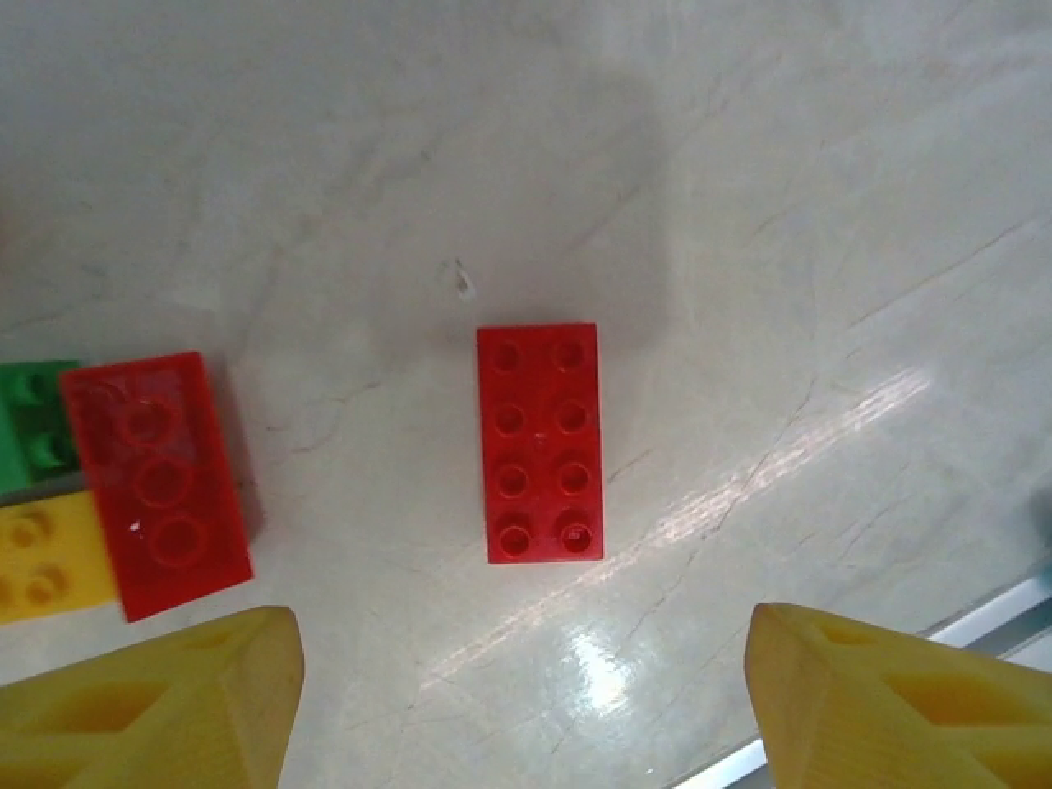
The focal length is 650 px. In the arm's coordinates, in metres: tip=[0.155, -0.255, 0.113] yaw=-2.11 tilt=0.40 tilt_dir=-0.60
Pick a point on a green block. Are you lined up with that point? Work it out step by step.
Green block: at (38, 452)
Where the gripper would land: (512, 513)
Error right in the picture ≈ -0.119 m
Error up in the picture ≈ 0.018 m
Picture right, in the arm's axes = (cos(yaw), sin(yaw)) = (cos(-2.11), sin(-2.11)) = (-0.513, -0.858)
Picture up, in the arm's axes = (-sin(yaw), cos(yaw)) = (0.858, -0.513)
Move = error right × picture right + error up × picture up = -0.119 × (-0.513, -0.858) + 0.018 × (0.858, -0.513) = (0.076, 0.093) m
Goal = tip + move = (0.155, -0.255) + (0.076, 0.093) = (0.231, -0.162) m
Distance to move = √(0.076² + 0.093²) = 0.120 m
Lined up (within 0.02 m)? 0.120 ≥ 0.02, so no
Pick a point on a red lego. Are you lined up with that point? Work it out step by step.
Red lego: at (538, 370)
Where the gripper would land: (512, 513)
Error right in the picture ≈ 0.007 m
Error up in the picture ≈ 0.038 m
Picture right, in the arm's axes = (cos(yaw), sin(yaw)) = (cos(-2.11), sin(-2.11)) = (-0.513, -0.858)
Picture up, in the arm's axes = (-sin(yaw), cos(yaw)) = (0.858, -0.513)
Move = error right × picture right + error up × picture up = 0.007 × (-0.513, -0.858) + 0.038 × (0.858, -0.513) = (0.029, -0.026) m
Goal = tip + move = (0.155, -0.255) + (0.029, -0.026) = (0.184, -0.281) m
Distance to move = √(0.029² + (-0.026)²) = 0.039 m
Lined up (within 0.02 m)? 0.039 ≥ 0.02, so no
